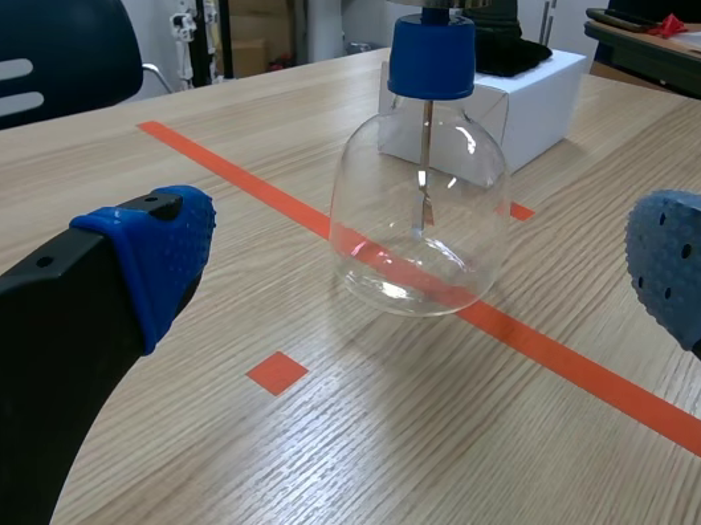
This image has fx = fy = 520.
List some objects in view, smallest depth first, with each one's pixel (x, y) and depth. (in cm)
white box: [528, 113]; 39.8 cm
cardboard box: [251, 57]; 227.2 cm

